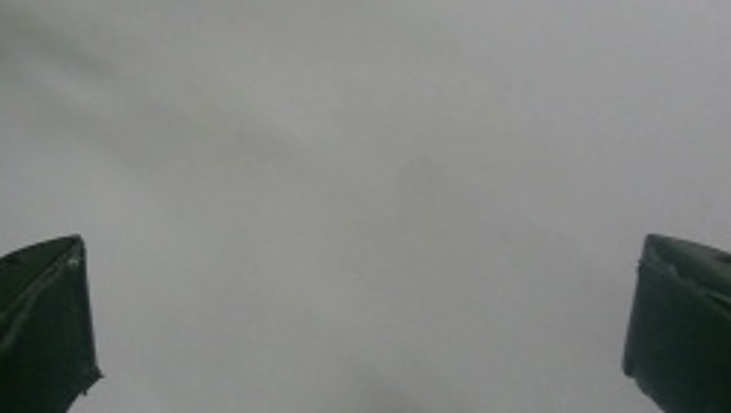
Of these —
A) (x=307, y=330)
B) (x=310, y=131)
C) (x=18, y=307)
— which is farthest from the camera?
(x=310, y=131)

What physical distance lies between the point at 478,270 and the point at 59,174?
0.447 ft

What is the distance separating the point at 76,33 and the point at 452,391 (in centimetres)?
19.5

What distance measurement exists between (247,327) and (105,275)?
4.6 centimetres

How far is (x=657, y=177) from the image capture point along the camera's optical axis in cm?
19.7

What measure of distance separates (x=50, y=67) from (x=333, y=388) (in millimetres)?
164

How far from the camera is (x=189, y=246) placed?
0.182 m

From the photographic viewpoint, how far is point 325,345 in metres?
0.164

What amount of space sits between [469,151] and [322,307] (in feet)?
0.233

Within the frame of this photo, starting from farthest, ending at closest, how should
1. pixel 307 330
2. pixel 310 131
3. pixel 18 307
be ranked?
pixel 310 131 > pixel 307 330 > pixel 18 307

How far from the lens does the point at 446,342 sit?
16.5cm

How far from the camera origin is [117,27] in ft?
0.790

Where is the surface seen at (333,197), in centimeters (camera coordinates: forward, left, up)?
(19.3, 1.0, 0.3)

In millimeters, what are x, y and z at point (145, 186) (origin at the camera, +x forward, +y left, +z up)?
(195, 70, 6)

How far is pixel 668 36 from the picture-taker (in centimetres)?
23.3

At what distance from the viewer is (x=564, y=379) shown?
0.525ft

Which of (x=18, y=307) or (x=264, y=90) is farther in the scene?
(x=264, y=90)

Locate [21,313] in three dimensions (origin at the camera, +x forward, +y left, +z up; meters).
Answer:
(0.069, 0.040, -0.012)

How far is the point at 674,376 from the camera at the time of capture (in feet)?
0.284

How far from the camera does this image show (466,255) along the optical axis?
181mm

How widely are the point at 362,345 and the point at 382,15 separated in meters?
0.134

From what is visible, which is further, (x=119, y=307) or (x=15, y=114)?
(x=15, y=114)

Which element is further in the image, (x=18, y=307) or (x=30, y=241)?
(x=30, y=241)
